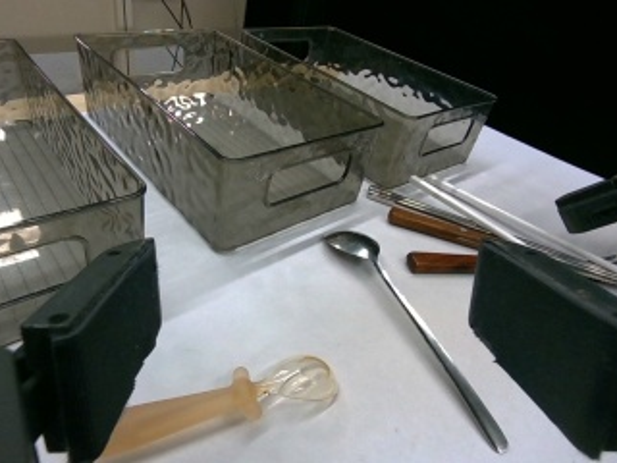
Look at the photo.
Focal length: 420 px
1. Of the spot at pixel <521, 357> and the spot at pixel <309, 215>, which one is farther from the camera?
spot at pixel <309, 215>
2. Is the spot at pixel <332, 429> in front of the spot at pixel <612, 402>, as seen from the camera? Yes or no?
No
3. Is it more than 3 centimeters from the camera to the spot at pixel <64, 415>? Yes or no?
Yes
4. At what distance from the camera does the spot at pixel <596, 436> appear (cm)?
7.0
